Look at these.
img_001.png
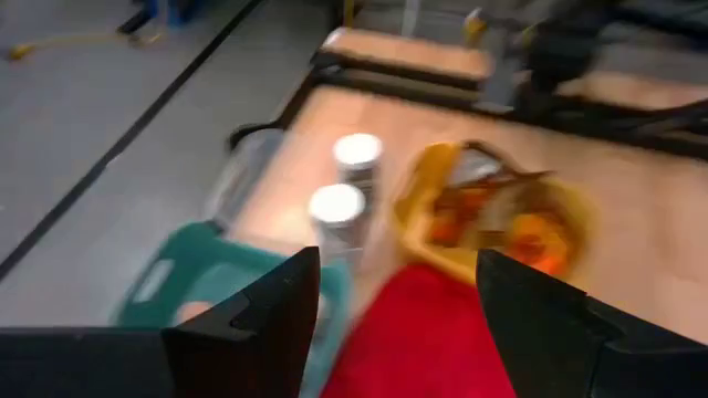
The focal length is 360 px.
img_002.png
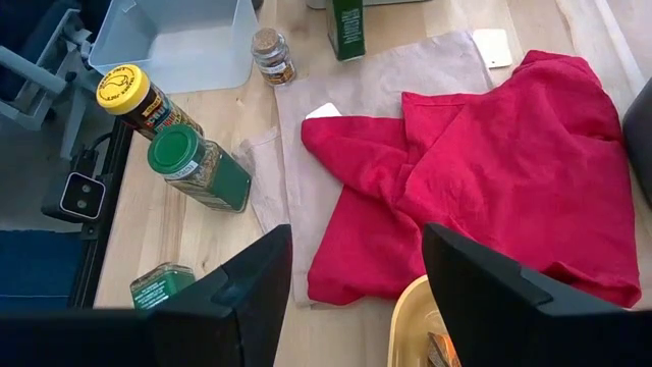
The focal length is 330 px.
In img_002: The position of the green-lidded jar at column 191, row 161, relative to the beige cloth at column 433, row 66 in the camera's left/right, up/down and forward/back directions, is 22 cm left, 11 cm down and 10 cm back.
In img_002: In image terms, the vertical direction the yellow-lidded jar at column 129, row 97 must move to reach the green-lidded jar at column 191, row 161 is down.
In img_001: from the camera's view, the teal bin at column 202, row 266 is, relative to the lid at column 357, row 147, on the left.
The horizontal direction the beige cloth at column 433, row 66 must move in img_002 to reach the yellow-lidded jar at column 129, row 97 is left.
